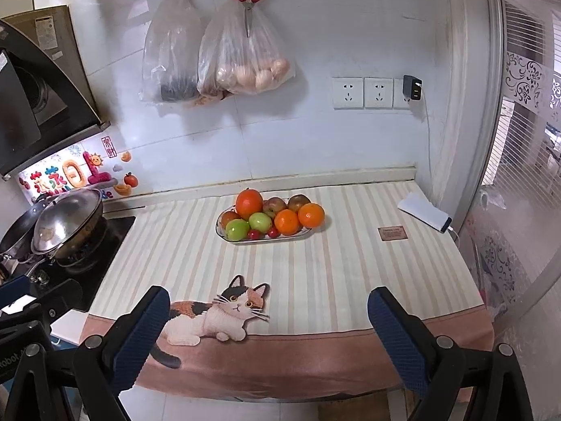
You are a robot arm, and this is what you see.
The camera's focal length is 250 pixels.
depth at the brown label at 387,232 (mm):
602
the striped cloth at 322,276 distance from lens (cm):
53.9
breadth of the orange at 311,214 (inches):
2.5
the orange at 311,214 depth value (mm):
595
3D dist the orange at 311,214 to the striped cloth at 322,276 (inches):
5.9
